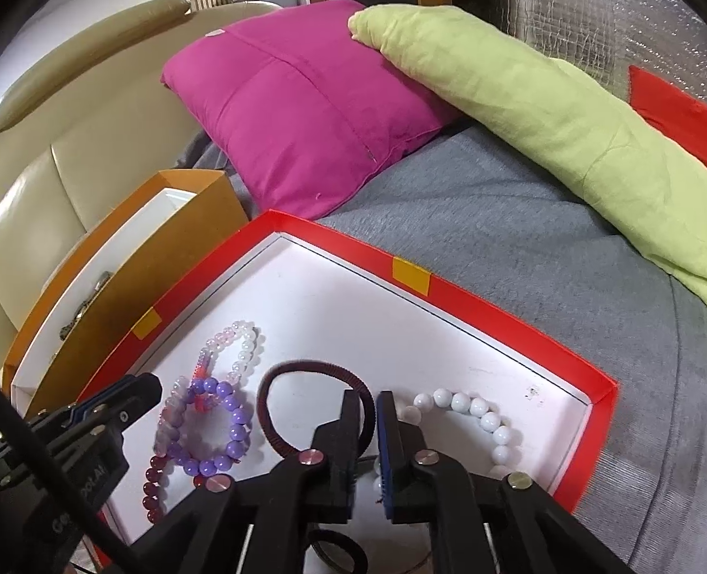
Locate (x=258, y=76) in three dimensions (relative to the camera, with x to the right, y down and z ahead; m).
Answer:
(-0.103, -0.232, 0.256)

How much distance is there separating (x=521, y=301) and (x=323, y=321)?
5.12 inches

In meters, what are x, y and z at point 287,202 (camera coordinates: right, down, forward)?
(-0.059, -0.077, 0.261)

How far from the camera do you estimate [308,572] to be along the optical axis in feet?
0.29

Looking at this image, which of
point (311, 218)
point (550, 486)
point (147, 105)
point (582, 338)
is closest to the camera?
point (550, 486)

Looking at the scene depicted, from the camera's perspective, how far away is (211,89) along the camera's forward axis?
0.27 m

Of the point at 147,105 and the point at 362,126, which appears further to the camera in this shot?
the point at 147,105

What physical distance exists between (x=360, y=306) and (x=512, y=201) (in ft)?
0.57

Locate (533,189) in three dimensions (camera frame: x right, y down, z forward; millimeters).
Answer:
(181, -104, 256)

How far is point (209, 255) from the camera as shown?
0.697 feet

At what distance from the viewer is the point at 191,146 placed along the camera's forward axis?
36.5 centimetres

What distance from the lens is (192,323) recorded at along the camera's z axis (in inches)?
8.06

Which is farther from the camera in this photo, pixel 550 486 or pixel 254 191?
pixel 254 191

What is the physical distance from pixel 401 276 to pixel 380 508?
0.12m

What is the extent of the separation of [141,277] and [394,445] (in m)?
0.23

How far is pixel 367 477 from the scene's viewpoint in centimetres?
11.6

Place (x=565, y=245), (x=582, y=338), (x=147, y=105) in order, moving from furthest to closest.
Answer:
(x=147, y=105) → (x=565, y=245) → (x=582, y=338)

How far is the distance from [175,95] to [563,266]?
1.844 feet

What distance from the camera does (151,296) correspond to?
0.21 meters

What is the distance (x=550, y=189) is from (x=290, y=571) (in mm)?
344

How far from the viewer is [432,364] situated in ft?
0.49

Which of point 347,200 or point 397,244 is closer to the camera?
point 397,244

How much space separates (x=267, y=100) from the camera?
0.835 feet
